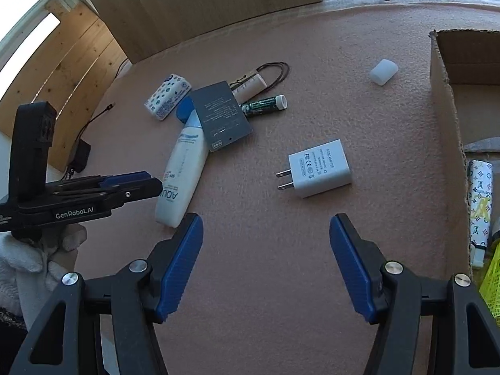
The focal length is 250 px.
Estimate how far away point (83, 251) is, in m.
0.314
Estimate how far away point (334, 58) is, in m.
0.278
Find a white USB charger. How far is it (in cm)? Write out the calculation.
Pixel: (319, 168)
Edges: (304, 150), (318, 193)
Span in the image = sqrt((318 - 304)^2 + (193 - 150)^2) = 45 px
Actual span: about 3.7 cm
Distance from the camera = focal length * actual span / span in the image = 250 * 3.7 / 45 = 20.6 cm
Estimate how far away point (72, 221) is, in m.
0.143
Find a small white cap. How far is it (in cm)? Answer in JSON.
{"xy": [385, 68], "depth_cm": 22.5}
